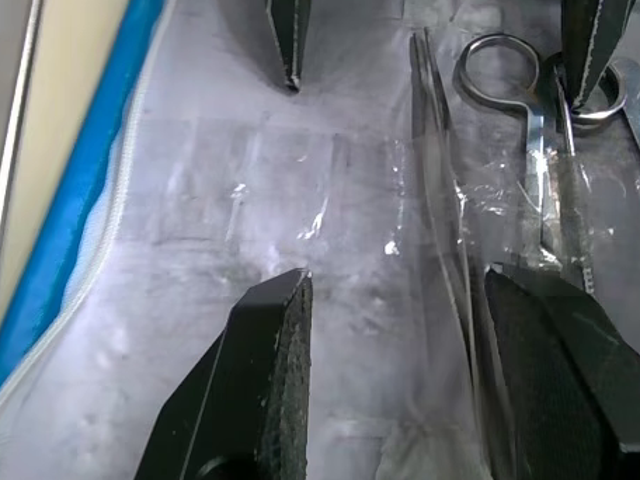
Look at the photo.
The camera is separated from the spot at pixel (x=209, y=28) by 6 in.
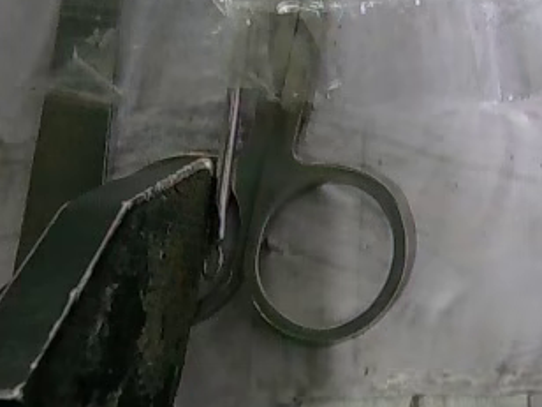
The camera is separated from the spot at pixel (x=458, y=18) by 5 in.
